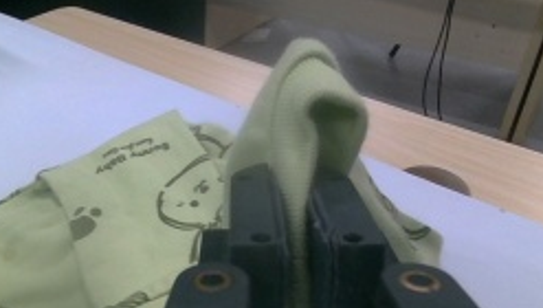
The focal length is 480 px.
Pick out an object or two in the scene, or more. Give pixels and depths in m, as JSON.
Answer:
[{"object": "hump", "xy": [304, 119], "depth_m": 0.105}]

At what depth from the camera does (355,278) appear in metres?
0.077

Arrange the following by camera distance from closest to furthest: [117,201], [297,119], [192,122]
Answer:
[297,119] → [117,201] → [192,122]

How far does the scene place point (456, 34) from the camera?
1.326 meters

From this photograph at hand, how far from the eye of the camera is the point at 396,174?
31.0 cm

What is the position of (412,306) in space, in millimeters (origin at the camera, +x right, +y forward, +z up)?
(19, 64, -21)

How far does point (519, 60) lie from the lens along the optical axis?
128.8cm

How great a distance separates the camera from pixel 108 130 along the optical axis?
353 millimetres

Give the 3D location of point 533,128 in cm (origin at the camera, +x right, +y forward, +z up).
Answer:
(79.3, 149.9, 7.5)

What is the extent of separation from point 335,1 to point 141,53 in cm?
108.2

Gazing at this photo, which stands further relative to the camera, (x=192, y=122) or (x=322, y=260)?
(x=192, y=122)

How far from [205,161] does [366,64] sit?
5.425 ft

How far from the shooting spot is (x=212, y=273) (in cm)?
7.1

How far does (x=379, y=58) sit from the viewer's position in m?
1.898

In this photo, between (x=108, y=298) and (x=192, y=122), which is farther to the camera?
(x=192, y=122)

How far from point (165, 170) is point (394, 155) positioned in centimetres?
17.2

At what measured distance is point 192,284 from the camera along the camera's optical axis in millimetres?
68

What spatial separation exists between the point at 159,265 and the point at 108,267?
2.6 cm
